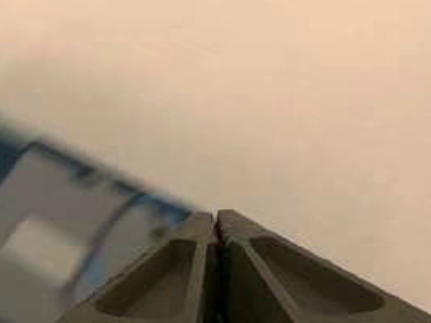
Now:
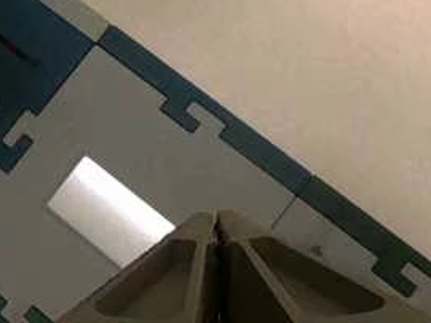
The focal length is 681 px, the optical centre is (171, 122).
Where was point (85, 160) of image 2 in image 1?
[26, 219]
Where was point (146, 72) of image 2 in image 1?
[62, 159]
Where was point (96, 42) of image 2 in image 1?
[30, 147]
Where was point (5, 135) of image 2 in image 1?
out of view
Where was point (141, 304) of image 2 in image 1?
on the gripper
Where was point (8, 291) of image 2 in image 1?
out of view
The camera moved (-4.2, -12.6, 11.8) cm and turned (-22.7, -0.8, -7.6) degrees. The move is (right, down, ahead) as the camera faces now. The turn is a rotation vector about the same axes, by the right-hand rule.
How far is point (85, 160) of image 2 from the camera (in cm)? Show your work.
In image 1: (26, 219)
Lens distortion: small
With the camera's turn undone = (26, 219) rotated by (22.7, 0.8, 7.6) degrees = (39, -75)
Parallax in y = -75 - 160 = -235 px
Pixels from centre = -75 - 122 = -197 px
Depth = (focal length * move down - pixels from centre * move ahead) / parallax = (681 * (-12.6) - (-197) * 11.8) / (-235) = (-8580.6 - (-2324.6)) / (-235) = -6256 / (-235) = 26.6 cm
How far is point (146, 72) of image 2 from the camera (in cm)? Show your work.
In image 1: (62, 159)
Lens distortion: small
With the camera's turn undone = (62, 159) rotated by (22.7, 0.8, 7.6) degrees = (80, -135)
Parallax in y = -135 - 72 = -207 px
Pixels from centre = -135 - 122 = -257 px
Depth = (focal length * move down - pixels from centre * move ahead) / parallax = (681 * (-12.6) - (-257) * 11.8) / (-207) = (-8580.6 - (-3032.6)) / (-207) = -5548 / (-207) = 26.8 cm
